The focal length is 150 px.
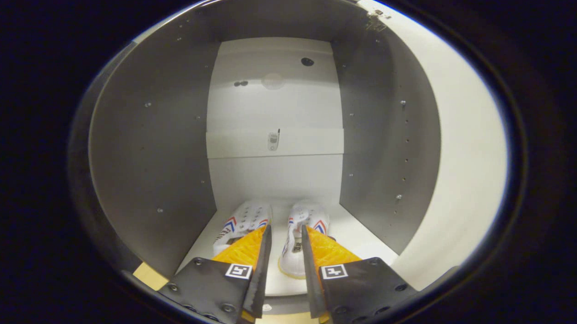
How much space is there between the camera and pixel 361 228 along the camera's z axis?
0.834 ft

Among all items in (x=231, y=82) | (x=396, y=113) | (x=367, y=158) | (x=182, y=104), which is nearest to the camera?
(x=396, y=113)

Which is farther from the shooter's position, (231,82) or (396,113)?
(231,82)

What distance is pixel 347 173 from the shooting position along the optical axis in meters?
0.347

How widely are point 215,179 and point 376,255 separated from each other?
38.4 cm

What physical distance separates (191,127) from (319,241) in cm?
30.0

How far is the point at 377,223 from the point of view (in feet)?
0.708

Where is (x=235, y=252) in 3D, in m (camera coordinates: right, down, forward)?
(-0.039, 0.075, 0.085)

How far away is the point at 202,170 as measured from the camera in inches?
11.52

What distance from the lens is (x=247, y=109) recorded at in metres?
0.323

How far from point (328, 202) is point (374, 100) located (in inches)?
12.34

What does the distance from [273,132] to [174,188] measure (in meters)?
0.247

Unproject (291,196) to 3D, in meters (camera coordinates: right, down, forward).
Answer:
(0.008, 0.099, 0.373)

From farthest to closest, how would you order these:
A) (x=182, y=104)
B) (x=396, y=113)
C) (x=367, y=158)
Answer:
(x=367, y=158), (x=182, y=104), (x=396, y=113)

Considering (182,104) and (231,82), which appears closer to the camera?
(182,104)

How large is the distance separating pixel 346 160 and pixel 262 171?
206 millimetres

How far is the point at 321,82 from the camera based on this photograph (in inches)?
13.32

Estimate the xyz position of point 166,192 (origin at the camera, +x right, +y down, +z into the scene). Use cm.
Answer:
(-17.4, 4.7, 15.7)

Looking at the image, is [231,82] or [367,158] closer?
[367,158]

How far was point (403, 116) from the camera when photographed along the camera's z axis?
153mm

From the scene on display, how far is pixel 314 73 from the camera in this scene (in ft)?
1.093

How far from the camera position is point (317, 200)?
1.266 ft

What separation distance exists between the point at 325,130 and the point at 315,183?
0.155 metres
